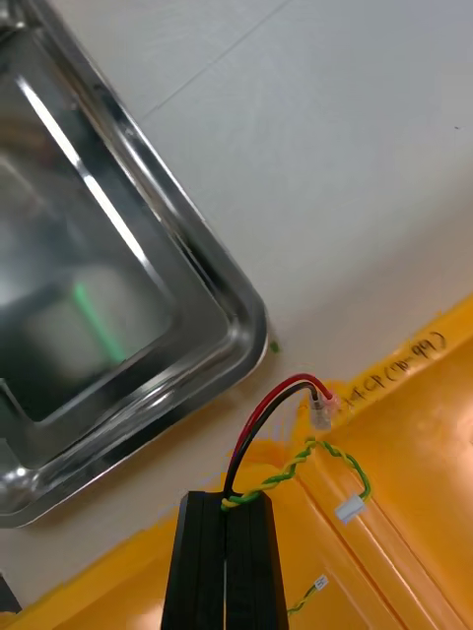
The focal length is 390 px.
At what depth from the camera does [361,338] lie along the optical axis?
26.9 cm

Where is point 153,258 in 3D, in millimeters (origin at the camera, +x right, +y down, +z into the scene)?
(-55, -41, 285)

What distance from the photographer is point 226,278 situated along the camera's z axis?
257mm

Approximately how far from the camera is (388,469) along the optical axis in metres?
0.26

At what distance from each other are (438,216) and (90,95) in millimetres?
257

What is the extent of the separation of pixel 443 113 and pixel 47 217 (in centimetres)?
29.2

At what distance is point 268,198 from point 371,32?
13.2 cm

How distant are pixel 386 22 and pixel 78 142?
23.4cm

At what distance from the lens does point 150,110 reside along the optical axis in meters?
0.28

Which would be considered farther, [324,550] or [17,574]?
[17,574]

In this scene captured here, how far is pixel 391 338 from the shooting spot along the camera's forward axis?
0.27 m

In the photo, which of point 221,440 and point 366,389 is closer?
point 366,389

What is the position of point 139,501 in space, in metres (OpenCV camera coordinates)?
(-0.067, 0.141, 0.292)

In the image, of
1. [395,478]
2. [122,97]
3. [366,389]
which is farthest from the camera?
[122,97]

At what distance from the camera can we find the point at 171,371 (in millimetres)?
284

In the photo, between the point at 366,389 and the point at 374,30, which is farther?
the point at 374,30

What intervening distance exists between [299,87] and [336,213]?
9.3cm

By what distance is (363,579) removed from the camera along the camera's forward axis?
0.20 meters

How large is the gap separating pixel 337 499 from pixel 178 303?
162 mm

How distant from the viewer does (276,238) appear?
0.905 ft

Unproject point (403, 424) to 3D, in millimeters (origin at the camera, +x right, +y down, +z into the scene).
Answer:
(118, 74, 261)

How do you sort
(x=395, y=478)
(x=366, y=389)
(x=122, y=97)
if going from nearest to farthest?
(x=366, y=389), (x=395, y=478), (x=122, y=97)

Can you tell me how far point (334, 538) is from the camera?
0.20 metres
